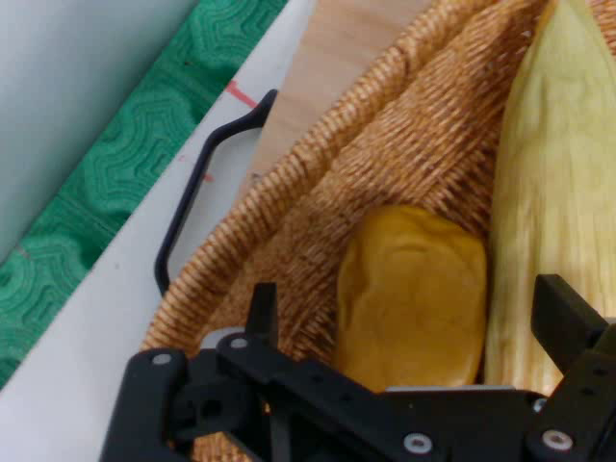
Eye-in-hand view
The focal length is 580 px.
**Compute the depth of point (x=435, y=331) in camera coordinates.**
~0.212m.

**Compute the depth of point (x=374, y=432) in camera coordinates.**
~0.098m.

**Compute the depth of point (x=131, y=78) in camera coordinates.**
~0.495m.

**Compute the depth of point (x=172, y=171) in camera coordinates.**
~0.290m.

